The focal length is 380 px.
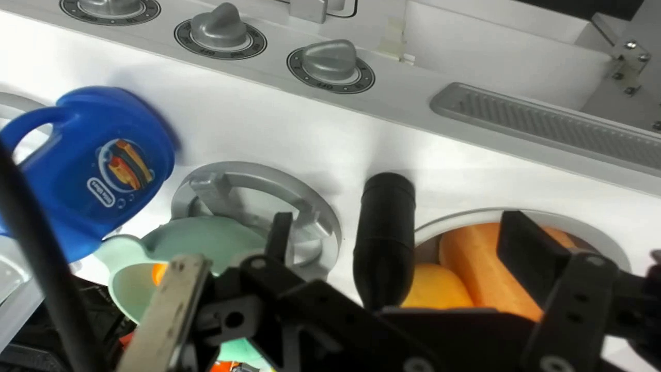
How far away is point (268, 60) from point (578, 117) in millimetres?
208

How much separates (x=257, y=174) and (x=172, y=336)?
16.1 cm

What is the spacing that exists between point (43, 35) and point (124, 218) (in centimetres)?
11.0

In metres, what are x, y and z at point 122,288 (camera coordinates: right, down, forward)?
(-0.132, 0.064, 0.241)

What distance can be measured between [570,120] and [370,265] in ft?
0.567

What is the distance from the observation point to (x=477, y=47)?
0.429 metres

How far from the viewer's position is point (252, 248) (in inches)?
9.03

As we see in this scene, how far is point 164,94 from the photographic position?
0.221 m

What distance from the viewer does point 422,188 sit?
231 mm

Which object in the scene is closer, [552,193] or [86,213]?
[86,213]

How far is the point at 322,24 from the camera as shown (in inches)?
11.56

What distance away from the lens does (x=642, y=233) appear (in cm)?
22.1

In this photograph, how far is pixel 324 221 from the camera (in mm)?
244

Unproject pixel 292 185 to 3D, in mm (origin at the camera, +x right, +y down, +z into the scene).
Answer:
(-25, -1, 243)

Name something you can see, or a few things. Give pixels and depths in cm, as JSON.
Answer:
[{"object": "sink", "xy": [439, 219], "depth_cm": 24.2}]

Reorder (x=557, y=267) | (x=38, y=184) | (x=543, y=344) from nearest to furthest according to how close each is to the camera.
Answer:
1. (x=543, y=344)
2. (x=557, y=267)
3. (x=38, y=184)

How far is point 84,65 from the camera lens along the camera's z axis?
217 mm

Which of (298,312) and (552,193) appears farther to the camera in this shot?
(552,193)
